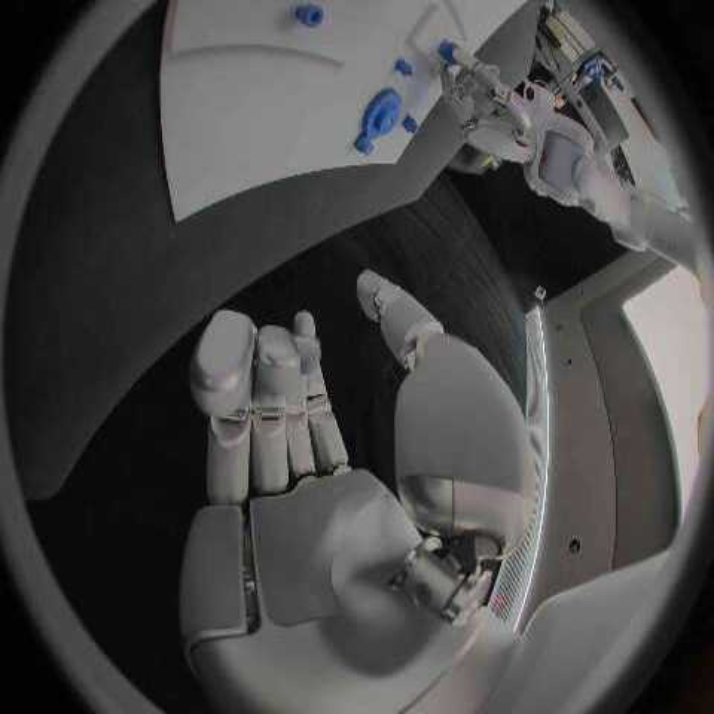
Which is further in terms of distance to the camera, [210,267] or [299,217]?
[299,217]

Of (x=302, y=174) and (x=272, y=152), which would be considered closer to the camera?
(x=272, y=152)

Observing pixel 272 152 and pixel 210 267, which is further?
pixel 210 267

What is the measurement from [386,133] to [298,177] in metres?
0.12

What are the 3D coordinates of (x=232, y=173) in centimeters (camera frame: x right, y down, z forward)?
(-10.3, -12.9, 13.0)

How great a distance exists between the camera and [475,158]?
100.8 cm

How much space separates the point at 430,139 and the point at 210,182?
1.529ft

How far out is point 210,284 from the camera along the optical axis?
0.22 m

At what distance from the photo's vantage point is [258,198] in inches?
7.29

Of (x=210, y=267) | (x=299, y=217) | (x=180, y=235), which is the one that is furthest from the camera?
(x=299, y=217)

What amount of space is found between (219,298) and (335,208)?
0.791 ft

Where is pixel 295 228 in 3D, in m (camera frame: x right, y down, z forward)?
(-0.090, -0.166, 0.294)

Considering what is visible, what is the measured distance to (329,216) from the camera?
346 millimetres

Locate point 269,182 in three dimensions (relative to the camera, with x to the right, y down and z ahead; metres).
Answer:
(-0.087, -0.152, 0.177)

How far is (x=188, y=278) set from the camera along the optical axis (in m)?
0.18

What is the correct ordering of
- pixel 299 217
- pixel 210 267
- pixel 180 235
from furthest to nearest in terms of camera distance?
pixel 299 217 → pixel 210 267 → pixel 180 235

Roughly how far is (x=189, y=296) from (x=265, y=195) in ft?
0.46

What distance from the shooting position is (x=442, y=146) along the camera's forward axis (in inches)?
16.06

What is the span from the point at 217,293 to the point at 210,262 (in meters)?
0.06

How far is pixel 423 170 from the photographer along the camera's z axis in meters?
0.48

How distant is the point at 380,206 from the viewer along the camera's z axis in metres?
0.49

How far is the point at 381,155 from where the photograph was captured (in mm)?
279

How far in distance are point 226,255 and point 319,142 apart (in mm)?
155
